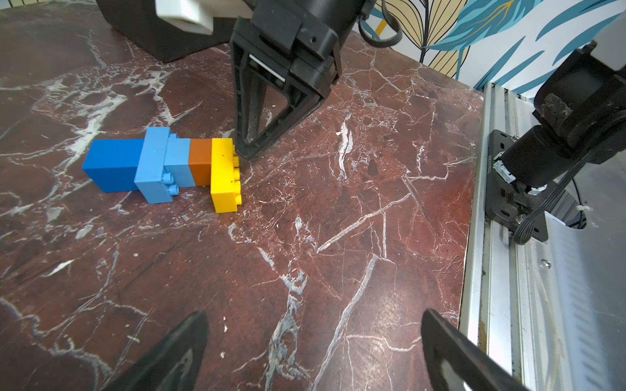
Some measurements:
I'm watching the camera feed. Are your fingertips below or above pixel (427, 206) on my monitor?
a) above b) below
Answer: b) below
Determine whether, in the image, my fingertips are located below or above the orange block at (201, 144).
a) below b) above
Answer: a) below
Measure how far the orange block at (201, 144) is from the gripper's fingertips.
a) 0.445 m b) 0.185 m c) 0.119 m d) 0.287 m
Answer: b) 0.185 m
